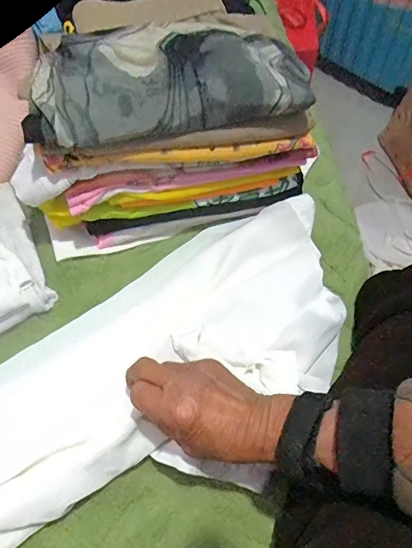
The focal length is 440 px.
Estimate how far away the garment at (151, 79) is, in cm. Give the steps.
Edge pixels: (29, 93), (309, 79)
Real size ≈ 26.7 cm
Size in the image = √((309 - 29)² + (93 - 79)²) = 280 px
Distance from the camera = focal length · real size / size in the image = 440 · 26.7 / 280 = 42.0 cm
